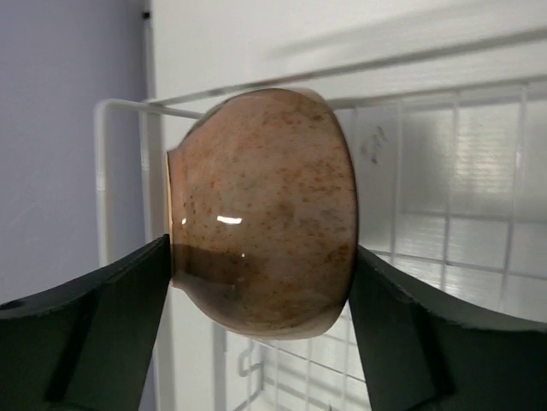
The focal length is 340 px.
fingertips to the dish rack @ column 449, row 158 along approach axis: 7 centimeters
finger-to-speckled tan-brown bowl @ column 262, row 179 gap: 4 centimeters
